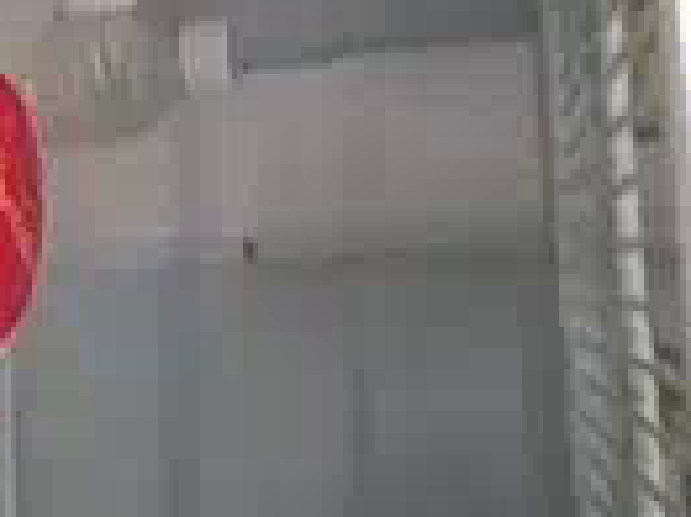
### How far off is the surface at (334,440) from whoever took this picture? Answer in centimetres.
57.9 centimetres

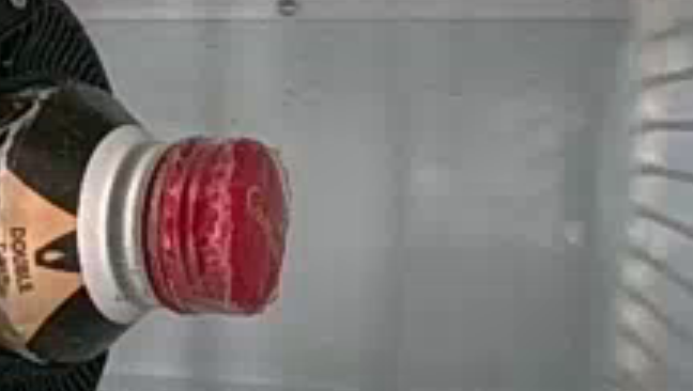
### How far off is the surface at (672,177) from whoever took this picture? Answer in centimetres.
24.7 centimetres

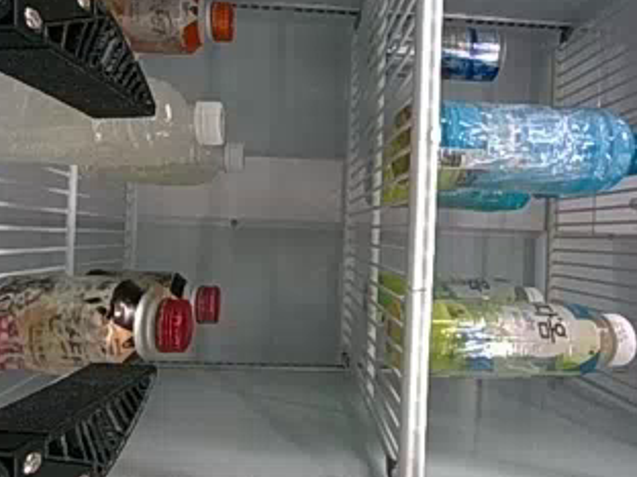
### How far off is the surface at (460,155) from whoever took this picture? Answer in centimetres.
30.4 centimetres

